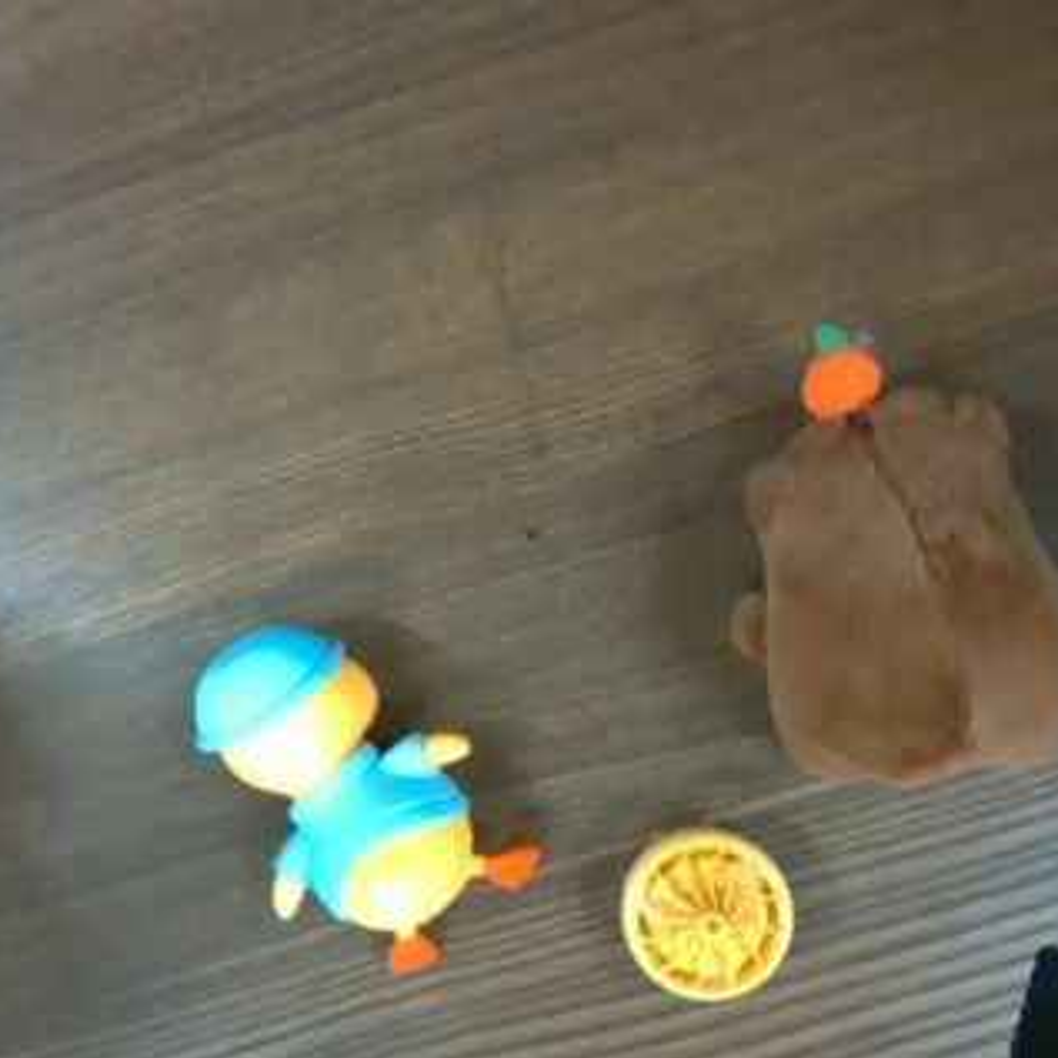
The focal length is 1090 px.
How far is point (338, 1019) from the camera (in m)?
0.36
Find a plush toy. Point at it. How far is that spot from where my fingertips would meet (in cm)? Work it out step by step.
Where the fingertips would meet: at (488, 995), depth: about 9.5 cm
Plush toy: at (912, 632), depth: about 26.8 cm
Ahead = object depth - fingertip depth = 26.8 - 9.5 = 17.3 cm
Right of the fingertips: about 10.5 cm
Down from the fingertips: about -2.6 cm
Total distance = sqrt(ahead^2 + right^2 + down^2) = sqrt(17.3^2 + 10.5^2 + (-2.6)^2) = 20.4 cm
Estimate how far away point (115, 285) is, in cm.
38.3
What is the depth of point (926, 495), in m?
0.28
